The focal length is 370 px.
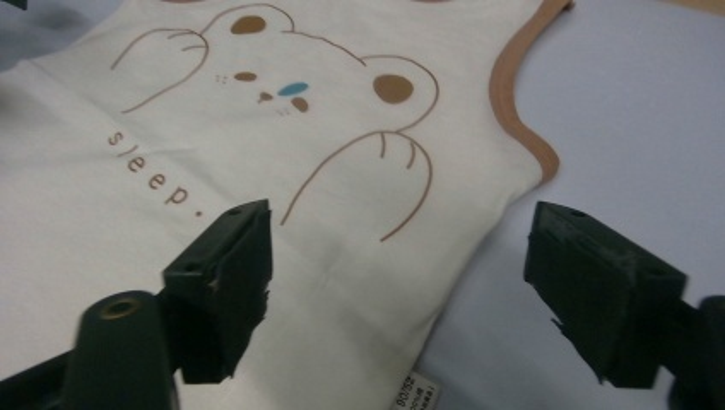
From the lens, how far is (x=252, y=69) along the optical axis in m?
0.21

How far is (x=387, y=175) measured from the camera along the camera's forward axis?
0.17 meters

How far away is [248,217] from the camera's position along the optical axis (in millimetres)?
88

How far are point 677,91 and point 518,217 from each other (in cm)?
11.6

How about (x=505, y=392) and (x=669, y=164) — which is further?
(x=669, y=164)

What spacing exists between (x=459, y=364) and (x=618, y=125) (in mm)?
135

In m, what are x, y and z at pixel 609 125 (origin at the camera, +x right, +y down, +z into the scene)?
(0.116, -0.037, 0.173)

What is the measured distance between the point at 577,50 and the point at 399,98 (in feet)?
0.34

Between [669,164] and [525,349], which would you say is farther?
[669,164]

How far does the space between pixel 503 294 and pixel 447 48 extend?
14.3 centimetres

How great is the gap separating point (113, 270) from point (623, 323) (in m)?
0.17

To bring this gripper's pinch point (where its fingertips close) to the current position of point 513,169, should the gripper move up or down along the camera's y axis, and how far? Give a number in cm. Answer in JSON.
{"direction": "up", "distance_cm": 2.2}

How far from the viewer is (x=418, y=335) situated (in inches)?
5.00

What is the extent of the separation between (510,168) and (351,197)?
70 mm

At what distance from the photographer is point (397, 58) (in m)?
0.21

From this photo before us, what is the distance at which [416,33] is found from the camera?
8.67 inches

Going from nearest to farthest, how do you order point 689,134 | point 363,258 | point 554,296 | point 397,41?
point 554,296
point 363,258
point 689,134
point 397,41

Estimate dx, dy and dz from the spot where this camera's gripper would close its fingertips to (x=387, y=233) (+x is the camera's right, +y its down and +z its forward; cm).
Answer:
(0.1, 0.5, 3.7)

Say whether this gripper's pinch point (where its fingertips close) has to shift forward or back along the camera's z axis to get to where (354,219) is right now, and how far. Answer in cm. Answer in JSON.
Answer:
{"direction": "forward", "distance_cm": 4.1}

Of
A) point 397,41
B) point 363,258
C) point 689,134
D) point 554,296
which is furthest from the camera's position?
point 397,41

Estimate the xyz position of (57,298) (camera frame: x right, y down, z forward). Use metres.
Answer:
(-0.119, 0.037, 0.144)

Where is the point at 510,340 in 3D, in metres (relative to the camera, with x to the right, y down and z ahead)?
(0.050, 0.046, 0.125)

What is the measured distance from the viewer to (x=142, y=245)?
0.15 metres

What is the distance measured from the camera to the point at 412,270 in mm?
140

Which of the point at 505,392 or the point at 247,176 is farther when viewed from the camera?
the point at 247,176

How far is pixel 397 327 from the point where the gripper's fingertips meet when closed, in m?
0.04

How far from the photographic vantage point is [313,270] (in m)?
0.14
